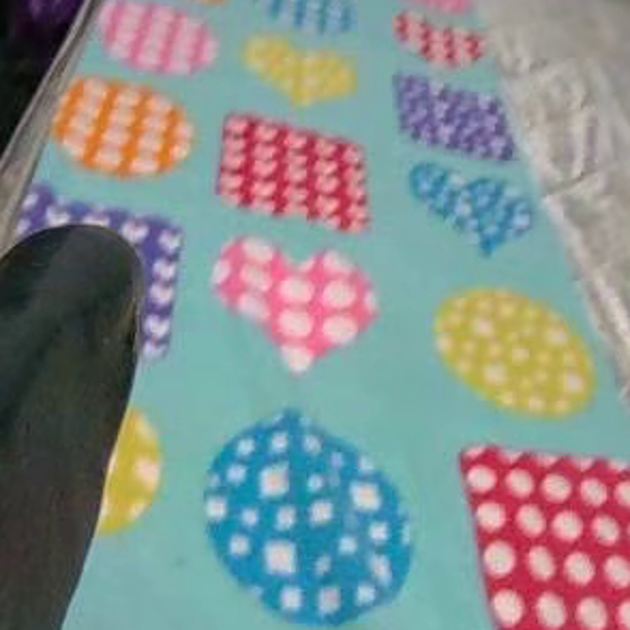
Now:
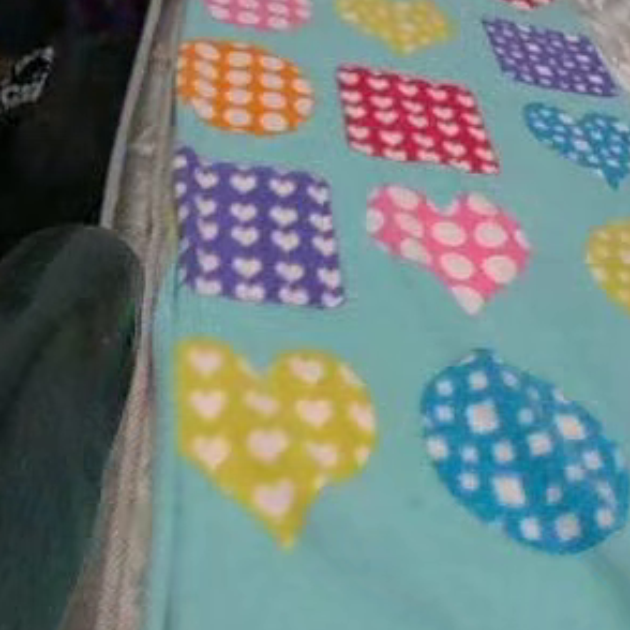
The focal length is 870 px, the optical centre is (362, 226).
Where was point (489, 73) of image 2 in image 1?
[386, 130]
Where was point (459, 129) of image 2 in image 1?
[338, 185]
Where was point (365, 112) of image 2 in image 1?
[244, 161]
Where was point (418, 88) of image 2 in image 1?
[307, 141]
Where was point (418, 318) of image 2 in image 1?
[238, 374]
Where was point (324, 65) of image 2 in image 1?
[214, 111]
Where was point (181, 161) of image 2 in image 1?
[32, 199]
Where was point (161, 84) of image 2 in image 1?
[42, 119]
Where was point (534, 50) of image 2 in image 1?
[442, 108]
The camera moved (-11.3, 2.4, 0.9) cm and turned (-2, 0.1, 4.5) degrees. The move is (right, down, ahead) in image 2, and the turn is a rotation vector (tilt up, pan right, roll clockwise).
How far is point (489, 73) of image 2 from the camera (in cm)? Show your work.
Same point in image 1: (386, 130)
Lens distortion: small
With the camera's turn undone = (386, 130) rotated by (2, -0.1, -4.5) degrees = (376, 98)
Parallax in x = 376 - 489 = -113 px
Pixels from centre = 376 - 362 = 14 px
Depth = (focal length × move right - pixels from centre × move ahead) / parallax = (870 × (-11.3) - 14 × 0.9) / (-113) = (-9831 - 12.6) / (-113) = -9843.6 / (-113) = 87.1 cm
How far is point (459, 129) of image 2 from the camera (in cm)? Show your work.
Same point in image 1: (338, 185)
Lens distortion: small
With the camera's turn undone = (338, 185) rotated by (2, -0.1, -4.5) degrees = (332, 157)
Parallax in x = 332 - 459 = -127 px
Pixels from centre = 332 - 362 = -30 px
Depth = (focal length × move right - pixels from centre × move ahead) / parallax = (870 × (-11.3) - (-30) × 0.9) / (-127) = (-9831 - (-27)) / (-127) = -9804 / (-127) = 77.2 cm
